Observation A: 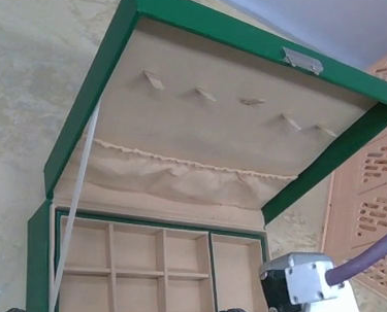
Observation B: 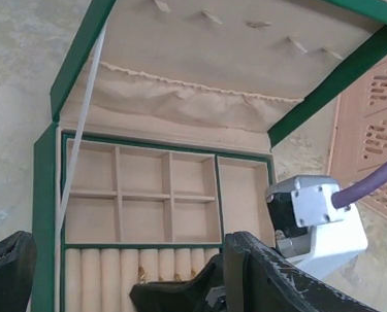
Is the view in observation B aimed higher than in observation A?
No.
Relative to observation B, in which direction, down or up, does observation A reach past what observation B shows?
Up.
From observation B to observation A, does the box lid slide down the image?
Yes.
